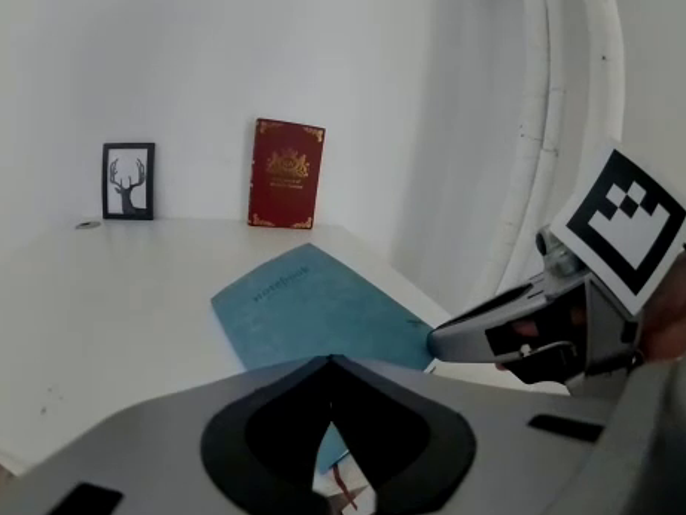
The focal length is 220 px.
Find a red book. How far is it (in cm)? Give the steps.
Position in the image: (284, 170)
Edges: (252, 171), (317, 180)
Span in pixels = sqrt((317 - 252)^2 + (180 - 171)^2) = 66 px
Actual span ≈ 16.7 cm
Depth = focal length * actual span / span in pixels = 220 * 16.7 / 66 = 55.7 cm
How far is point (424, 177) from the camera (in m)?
0.713
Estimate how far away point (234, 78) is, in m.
0.475
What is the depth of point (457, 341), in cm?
14.2
